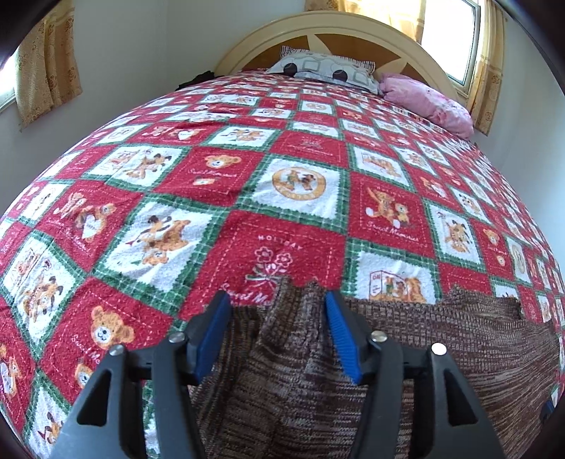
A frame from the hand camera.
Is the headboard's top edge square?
No, the headboard's top edge is arched.

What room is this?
A bedroom.

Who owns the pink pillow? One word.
Unknown.

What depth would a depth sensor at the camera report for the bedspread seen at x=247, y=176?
roughly 19.4 cm

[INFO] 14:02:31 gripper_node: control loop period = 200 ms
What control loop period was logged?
The logged control loop period was 200 ms.

